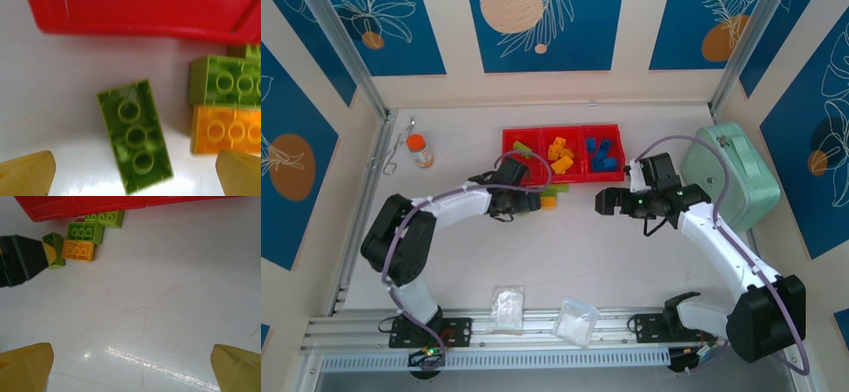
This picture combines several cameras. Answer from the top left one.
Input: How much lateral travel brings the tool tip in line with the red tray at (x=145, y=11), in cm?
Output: 0.5 centimetres to the right.
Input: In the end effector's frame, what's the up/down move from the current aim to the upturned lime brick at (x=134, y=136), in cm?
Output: 0.3 centimetres up.
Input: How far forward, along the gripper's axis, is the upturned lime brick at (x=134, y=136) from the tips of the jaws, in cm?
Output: 1.6 centimetres.
